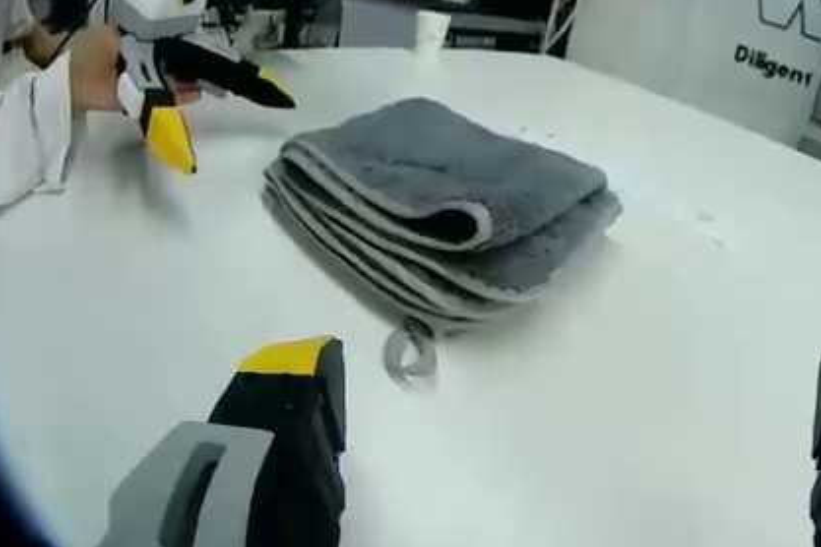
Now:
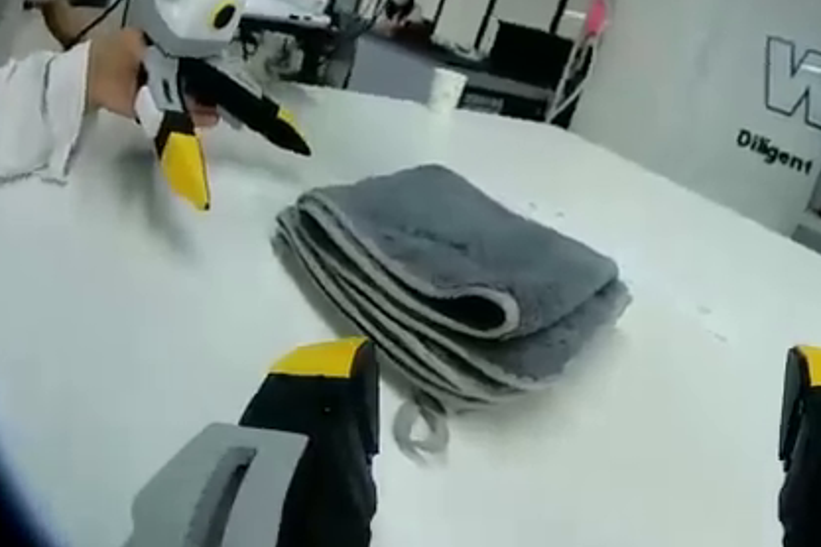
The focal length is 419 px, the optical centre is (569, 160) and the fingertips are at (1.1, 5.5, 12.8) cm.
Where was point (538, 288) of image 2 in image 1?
[513, 196]
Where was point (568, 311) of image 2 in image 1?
[549, 219]
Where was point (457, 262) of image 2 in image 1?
[436, 182]
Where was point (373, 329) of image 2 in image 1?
[358, 261]
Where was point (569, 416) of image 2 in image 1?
[559, 328]
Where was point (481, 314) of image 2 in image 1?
[456, 228]
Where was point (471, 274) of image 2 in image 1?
[448, 191]
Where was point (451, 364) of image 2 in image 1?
[435, 285]
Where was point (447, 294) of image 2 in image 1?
[424, 212]
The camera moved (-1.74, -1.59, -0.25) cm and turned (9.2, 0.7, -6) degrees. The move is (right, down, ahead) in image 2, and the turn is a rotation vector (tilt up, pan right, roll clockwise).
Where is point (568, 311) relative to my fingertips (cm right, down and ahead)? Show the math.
Match in image 1: (549, 219)
Lens distortion: small
Without the rotation = (549, 219) rotated by (-9.2, -0.7, 6) degrees = (533, 287)
Disparity in x = 533 - 568 = -35 px
Pixels from centre = 533 - 569 = -36 px
Depth = (focal length · move right - pixels from centre · move ahead) / disparity = (419 · (-1.74) - (-36) · (-0.25)) / (-35) = (-729.06 - 9) / (-35) = -738.06 / (-35) = 21.1 cm
Right of the camera ≈ -0.1 cm
Down from the camera ≈ 8.0 cm
From the fingertips = (right, down, depth) - fingertips = (-0.1, 8.0, 21.1) - (1.1, 5.5, 12.8) = (-1.2, 2.5, 8.3) cm
Would the fingertips close on that exact spot? no
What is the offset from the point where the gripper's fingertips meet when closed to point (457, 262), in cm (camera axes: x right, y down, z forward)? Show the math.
Match in image 1: (436, 182)
Lens distortion: small
Without the rotation = (436, 182) rotated by (-9.2, -0.7, 6) degrees = (423, 236)
Disparity in x = 423 - 457 = -34 px
Pixels from centre = 423 - 569 = -146 px
Depth = (focal length · move right - pixels from centre · move ahead) / disparity = (419 · (-1.74) - (-146) · (-0.25)) / (-34) = (-729.06 - 36.5) / (-34) = -765.56 / (-34) = 22.5 cm
Right of the camera ≈ -6.3 cm
Down from the camera ≈ 5.8 cm
From the fingertips = (right, down, depth) - fingertips = (-6.3, 5.8, 22.5) - (1.1, 5.5, 12.8) = (-7.4, 0.3, 9.7) cm
Would the fingertips close on that exact spot? no
